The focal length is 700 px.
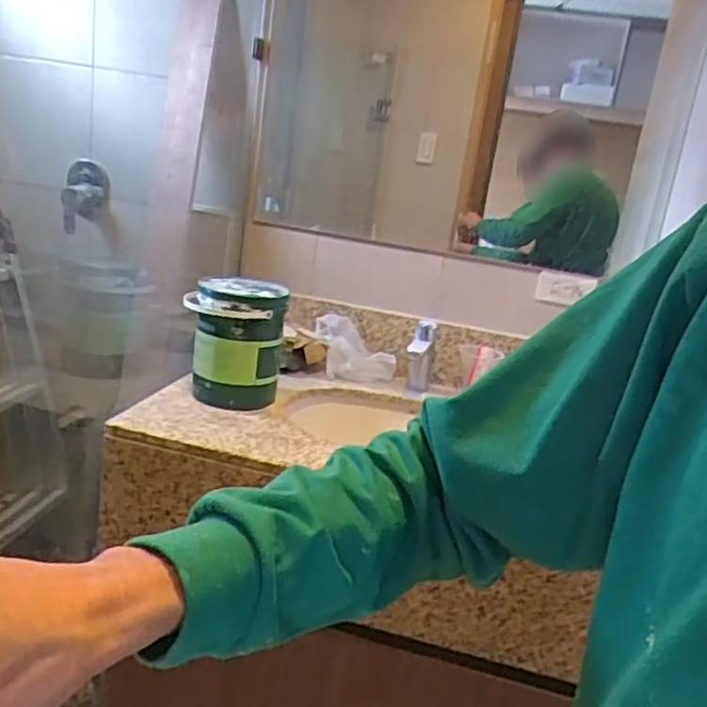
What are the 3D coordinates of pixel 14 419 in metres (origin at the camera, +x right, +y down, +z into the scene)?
(-0.797, 0.156, 1.641)

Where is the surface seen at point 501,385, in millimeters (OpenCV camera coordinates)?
(82, 18, 388)

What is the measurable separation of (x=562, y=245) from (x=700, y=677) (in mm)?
2679

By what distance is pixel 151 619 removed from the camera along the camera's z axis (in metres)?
0.307

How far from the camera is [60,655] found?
0.913ft

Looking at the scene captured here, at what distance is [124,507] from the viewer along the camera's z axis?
126.8cm

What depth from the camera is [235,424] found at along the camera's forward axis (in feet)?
4.317

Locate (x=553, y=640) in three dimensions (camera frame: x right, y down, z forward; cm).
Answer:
(31.6, 45.5, 110.6)

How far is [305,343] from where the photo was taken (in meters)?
1.652

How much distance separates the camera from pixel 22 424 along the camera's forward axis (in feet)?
5.627

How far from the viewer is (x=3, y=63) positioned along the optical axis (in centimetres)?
187.2

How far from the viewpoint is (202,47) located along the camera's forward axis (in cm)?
209.6

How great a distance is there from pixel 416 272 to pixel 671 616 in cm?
156.3

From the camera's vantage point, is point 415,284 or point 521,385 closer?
point 521,385

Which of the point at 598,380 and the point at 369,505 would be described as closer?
the point at 598,380

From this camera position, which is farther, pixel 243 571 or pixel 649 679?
pixel 243 571

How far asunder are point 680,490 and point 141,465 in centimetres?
108.0

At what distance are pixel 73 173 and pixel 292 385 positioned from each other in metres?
0.897

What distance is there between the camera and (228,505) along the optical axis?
1.205ft

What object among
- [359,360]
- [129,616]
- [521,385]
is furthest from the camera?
[359,360]

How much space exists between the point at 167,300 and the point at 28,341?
37.8 cm

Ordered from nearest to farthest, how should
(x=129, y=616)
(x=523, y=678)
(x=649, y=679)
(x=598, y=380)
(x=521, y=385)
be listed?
(x=649, y=679), (x=129, y=616), (x=598, y=380), (x=521, y=385), (x=523, y=678)

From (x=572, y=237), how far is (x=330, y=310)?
143.3 cm
